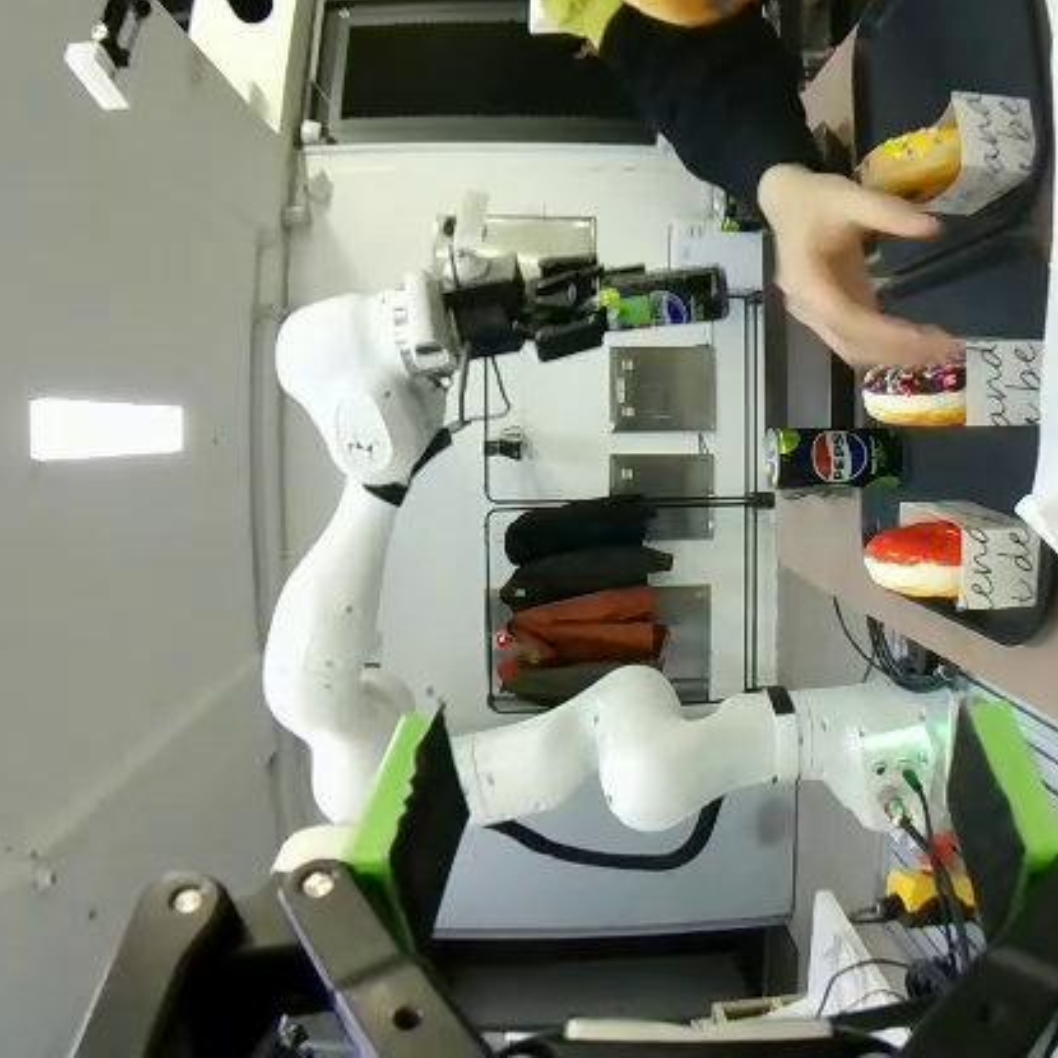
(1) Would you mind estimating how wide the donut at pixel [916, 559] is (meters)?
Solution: 0.045 meters wide.
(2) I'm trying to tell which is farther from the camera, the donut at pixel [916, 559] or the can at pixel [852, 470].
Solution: The can, it's more distant.
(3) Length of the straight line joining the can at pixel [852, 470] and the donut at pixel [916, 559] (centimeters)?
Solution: I get 19.6 centimeters.
